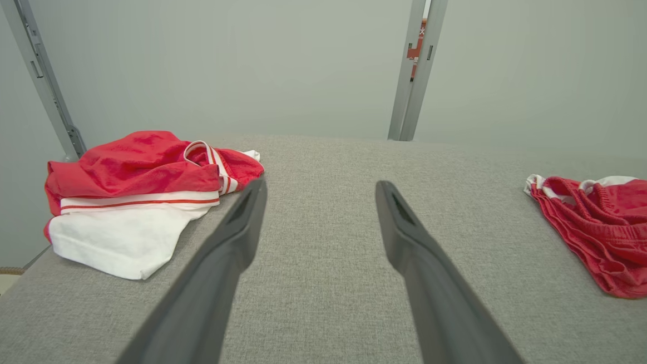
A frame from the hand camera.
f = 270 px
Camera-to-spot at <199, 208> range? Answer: 29 centimetres
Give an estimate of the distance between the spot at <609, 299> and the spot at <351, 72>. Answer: 64 centimetres
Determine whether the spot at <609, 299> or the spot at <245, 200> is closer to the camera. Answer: The spot at <245, 200>
